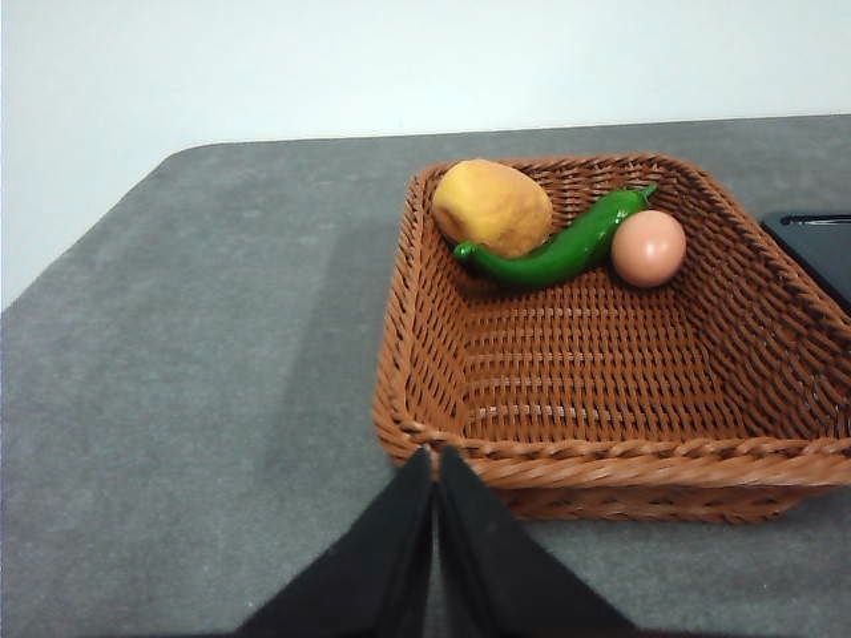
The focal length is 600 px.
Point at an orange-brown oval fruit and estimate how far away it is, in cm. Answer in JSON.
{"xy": [492, 206], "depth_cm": 34.8}
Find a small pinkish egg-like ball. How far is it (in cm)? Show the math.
Location: (646, 247)
Endpoints: (620, 277), (677, 221)
Span in the image = √((677 − 620)² + (277 − 221)²) = 80 px
Actual span ≈ 4.7 cm
Depth = focal length × actual span ÷ span in the image = 600 × 4.7 ÷ 80 = 35.2 cm
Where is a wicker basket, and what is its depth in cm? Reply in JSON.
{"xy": [600, 453], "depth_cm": 19.6}
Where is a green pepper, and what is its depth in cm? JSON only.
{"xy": [559, 247], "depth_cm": 37.9}
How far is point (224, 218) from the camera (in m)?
0.53
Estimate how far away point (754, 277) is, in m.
0.31
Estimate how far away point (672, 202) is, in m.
0.41
